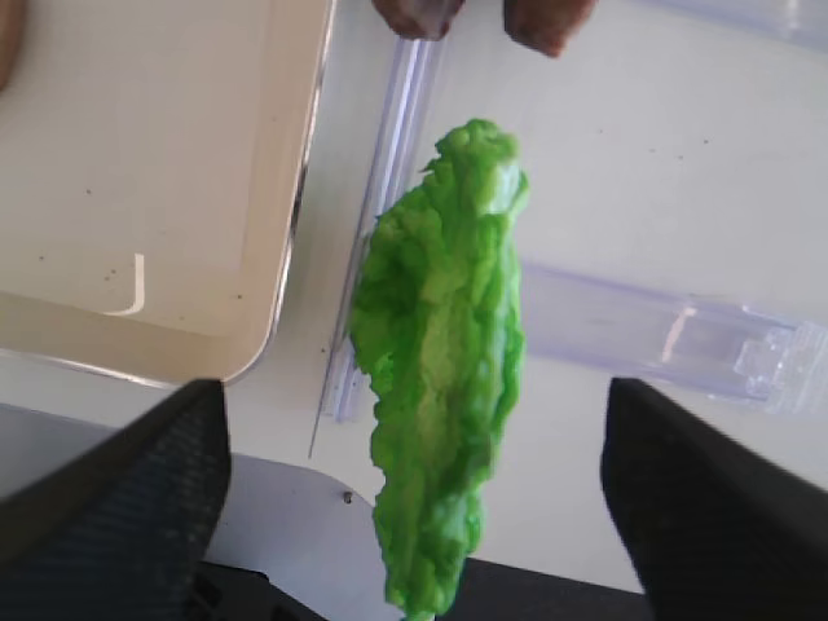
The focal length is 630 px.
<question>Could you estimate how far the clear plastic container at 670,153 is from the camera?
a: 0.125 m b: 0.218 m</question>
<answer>b</answer>
